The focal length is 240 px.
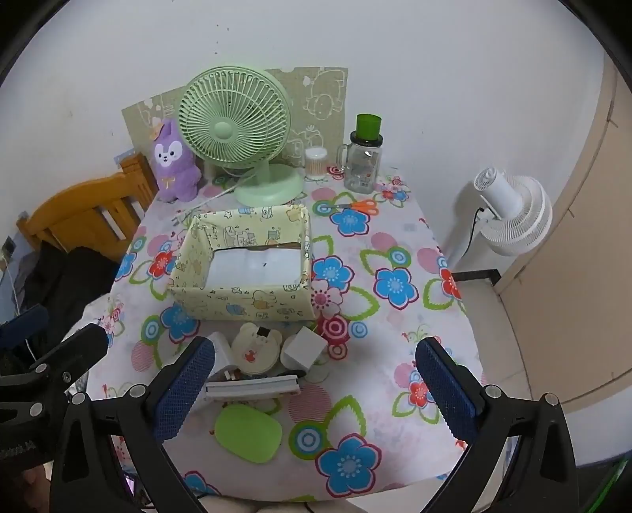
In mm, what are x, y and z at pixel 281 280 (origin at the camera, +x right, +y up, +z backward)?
(-55, -18, -401)

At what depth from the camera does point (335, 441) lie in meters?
0.260

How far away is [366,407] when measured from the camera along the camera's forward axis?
0.940 ft

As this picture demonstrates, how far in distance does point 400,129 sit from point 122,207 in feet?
2.905

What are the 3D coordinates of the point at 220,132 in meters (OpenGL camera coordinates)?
(-0.154, 0.228, -0.334)

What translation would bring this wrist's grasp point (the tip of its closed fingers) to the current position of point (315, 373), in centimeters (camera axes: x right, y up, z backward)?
(0.1, -10.7, -18.9)

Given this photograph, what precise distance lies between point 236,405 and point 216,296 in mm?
153

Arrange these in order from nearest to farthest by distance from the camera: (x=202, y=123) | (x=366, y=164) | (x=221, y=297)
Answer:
(x=221, y=297)
(x=202, y=123)
(x=366, y=164)

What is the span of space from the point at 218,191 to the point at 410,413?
63.0 centimetres

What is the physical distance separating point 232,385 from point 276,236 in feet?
0.823

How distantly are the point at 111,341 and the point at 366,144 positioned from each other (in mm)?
643

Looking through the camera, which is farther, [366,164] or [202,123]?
[366,164]

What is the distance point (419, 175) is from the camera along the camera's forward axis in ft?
2.208

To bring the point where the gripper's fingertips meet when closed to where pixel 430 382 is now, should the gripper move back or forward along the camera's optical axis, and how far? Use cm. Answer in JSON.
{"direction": "back", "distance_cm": 4.0}

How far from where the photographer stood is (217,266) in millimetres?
419

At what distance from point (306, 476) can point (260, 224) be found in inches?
15.22

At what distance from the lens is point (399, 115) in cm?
51.7

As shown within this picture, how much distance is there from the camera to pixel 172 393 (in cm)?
6.8

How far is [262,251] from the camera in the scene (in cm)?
43.8

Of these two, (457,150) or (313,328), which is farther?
(457,150)

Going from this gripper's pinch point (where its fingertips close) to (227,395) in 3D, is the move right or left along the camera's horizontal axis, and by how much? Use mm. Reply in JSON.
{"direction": "left", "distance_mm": 108}

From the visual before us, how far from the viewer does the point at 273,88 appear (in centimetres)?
29.4

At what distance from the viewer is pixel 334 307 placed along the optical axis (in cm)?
37.9

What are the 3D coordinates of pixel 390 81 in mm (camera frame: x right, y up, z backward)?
(185, 461, -439)

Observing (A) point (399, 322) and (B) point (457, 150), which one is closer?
(A) point (399, 322)

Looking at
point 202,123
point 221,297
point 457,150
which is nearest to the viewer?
point 221,297

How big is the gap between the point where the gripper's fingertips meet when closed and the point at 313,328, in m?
0.235
